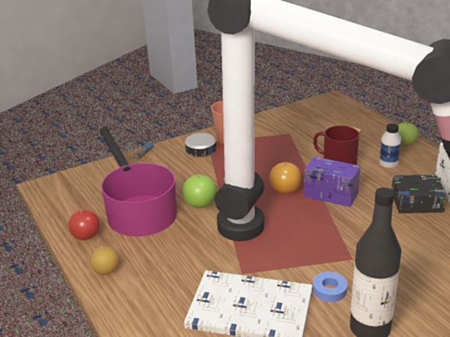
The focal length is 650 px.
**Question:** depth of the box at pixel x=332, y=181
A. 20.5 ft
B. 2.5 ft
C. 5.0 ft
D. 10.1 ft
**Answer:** C

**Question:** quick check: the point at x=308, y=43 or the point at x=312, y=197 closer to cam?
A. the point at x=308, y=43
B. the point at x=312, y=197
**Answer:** A

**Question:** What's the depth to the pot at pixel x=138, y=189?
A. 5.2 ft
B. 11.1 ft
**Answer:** A

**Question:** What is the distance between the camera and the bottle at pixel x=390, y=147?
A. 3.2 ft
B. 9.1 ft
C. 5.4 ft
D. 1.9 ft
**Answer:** C

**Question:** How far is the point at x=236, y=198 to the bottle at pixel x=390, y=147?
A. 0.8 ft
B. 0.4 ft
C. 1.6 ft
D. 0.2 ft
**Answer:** C

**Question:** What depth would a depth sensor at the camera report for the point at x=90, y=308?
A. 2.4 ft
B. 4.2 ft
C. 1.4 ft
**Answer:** B

